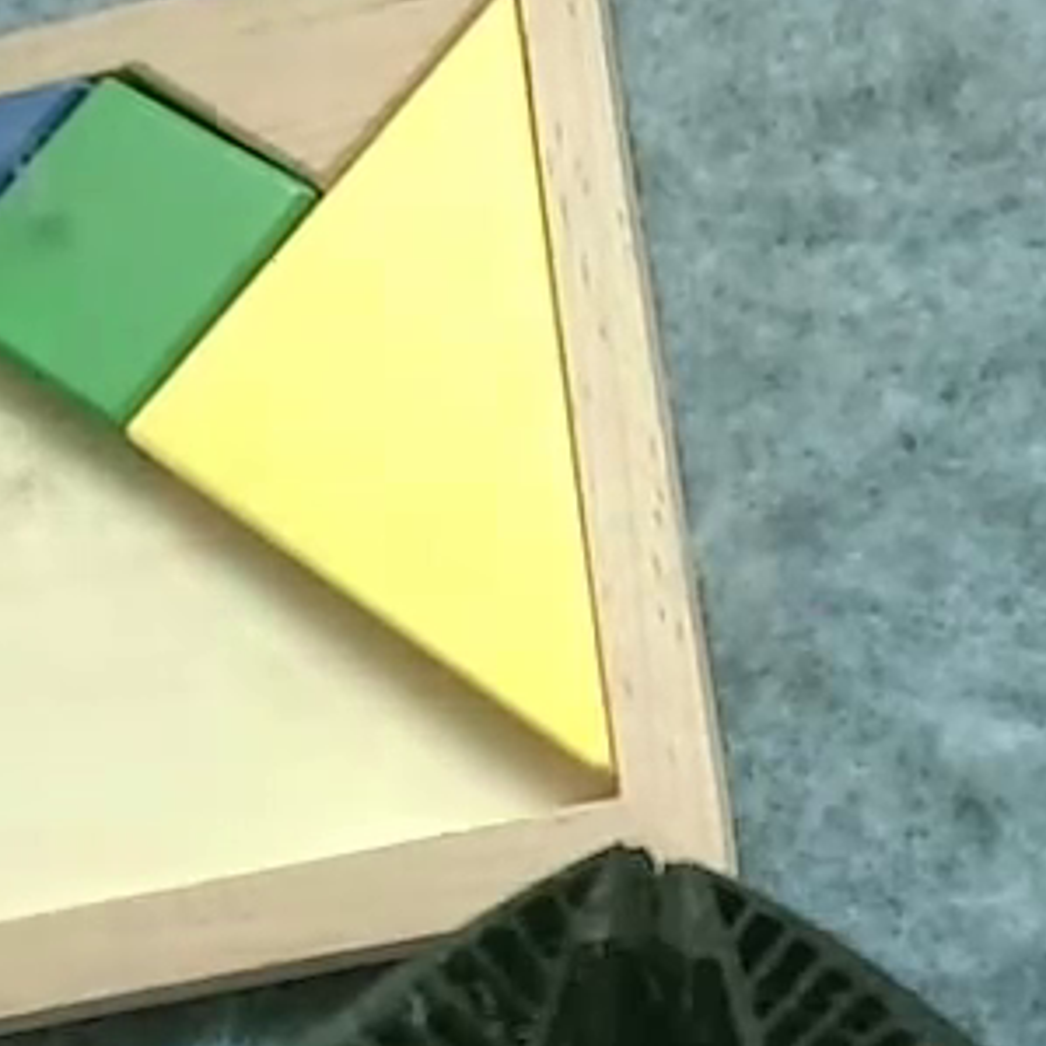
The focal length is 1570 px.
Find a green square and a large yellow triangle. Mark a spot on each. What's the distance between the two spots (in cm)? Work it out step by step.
Green square: pixel (113, 239), depth ≈ 18.0 cm
Large yellow triangle: pixel (414, 425), depth ≈ 16.7 cm
Offset in the image plane ≈ 4.3 cm
Depth offset = 18.0 - 16.7 = 1.3 cm
Straight-line distance = √(offset in the image plane² + depth offset²) = √(4.3² + 1.3²) = 4.5 cm
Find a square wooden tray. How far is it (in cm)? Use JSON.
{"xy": [669, 634], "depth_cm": 15.5}
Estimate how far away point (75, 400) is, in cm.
17.4
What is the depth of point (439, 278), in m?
0.172
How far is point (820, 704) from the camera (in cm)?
15.9
